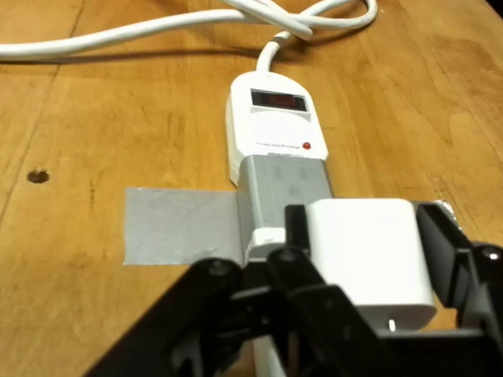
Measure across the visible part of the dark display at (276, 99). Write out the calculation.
Real size ~ 3.1 cm
Edge pixels: (251, 97), (305, 103)
Apparent size = sqrt((305 - 251)**2 + (103 - 97)**2) = 54 px
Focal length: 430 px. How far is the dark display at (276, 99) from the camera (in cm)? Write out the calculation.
Depth = focal length * real size / apparent size = 430 * 3.1 / 54 = 24.7 cm
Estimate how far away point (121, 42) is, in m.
0.28
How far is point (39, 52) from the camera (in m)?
0.26
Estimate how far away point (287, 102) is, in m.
0.24
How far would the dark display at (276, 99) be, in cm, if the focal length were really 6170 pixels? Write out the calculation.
Depth = focal length * real size / apparent size = 6170 * 3.1 / 54 = 354.2 cm
